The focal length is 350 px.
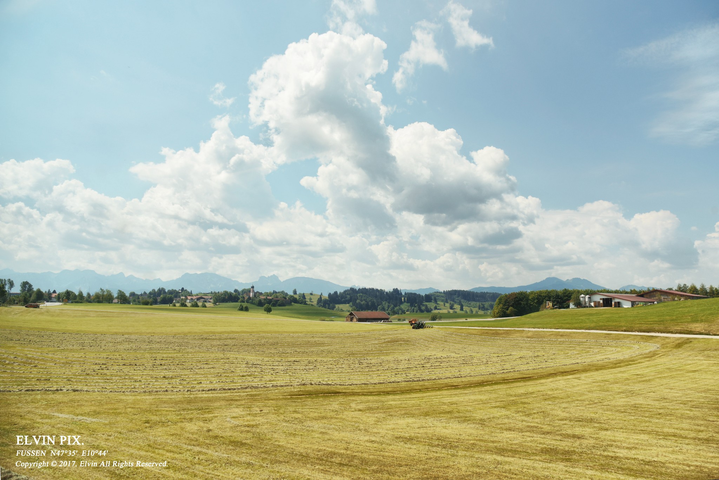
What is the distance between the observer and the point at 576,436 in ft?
47.0

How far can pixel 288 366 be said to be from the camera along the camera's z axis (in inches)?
1166

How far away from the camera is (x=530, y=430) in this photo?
15.0m

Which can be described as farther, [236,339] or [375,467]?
[236,339]

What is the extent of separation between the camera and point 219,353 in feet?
119

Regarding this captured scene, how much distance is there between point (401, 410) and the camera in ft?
58.9

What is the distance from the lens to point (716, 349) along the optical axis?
35250 mm

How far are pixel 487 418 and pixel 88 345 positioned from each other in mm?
42763

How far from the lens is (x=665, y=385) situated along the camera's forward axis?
22.5 metres

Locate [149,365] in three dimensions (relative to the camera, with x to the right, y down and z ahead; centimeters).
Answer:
(-1668, 994, 2822)

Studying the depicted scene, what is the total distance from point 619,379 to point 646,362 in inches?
369

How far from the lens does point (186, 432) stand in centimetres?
1402

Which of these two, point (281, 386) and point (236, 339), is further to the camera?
point (236, 339)

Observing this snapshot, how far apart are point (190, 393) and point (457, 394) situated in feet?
50.2

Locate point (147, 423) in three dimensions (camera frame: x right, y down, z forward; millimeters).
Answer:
(-8853, 7670, 14852)

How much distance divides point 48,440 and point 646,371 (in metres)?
36.0

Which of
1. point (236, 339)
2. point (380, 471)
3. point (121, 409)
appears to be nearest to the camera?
point (380, 471)

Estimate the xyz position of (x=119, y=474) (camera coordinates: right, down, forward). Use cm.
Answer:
(-729, 709, 1076)

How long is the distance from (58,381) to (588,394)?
3197 cm

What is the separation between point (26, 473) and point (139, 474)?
333 centimetres

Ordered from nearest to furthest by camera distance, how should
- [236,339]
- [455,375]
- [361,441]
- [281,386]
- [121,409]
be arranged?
1. [361,441]
2. [121,409]
3. [281,386]
4. [455,375]
5. [236,339]

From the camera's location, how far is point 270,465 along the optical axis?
37.4ft

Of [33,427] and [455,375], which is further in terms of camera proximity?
[455,375]
